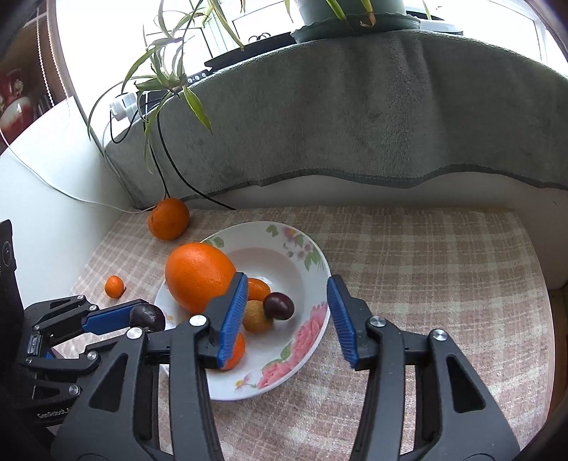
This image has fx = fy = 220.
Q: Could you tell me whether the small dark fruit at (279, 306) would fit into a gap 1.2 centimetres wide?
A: no
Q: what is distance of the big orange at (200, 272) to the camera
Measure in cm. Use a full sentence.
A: The distance from the camera to the big orange at (200, 272) is 16.4 centimetres.
